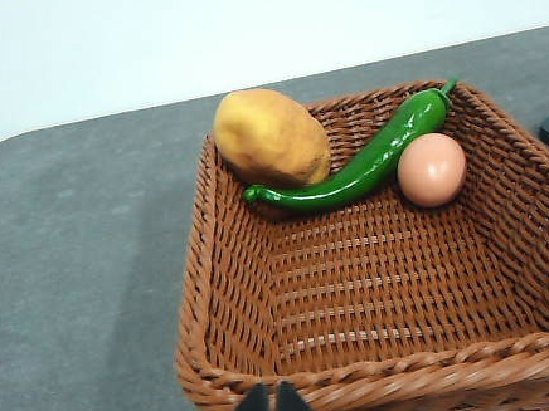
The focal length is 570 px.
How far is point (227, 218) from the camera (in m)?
0.332
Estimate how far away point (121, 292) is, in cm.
37.9
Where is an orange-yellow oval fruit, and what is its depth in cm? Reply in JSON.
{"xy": [267, 135], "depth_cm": 35.6}
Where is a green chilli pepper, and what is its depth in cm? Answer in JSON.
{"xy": [421, 113], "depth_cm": 39.3}
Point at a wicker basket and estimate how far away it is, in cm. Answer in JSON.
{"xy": [487, 306], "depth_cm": 29.4}
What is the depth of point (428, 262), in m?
0.333
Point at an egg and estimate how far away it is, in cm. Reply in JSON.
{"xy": [432, 167], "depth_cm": 35.6}
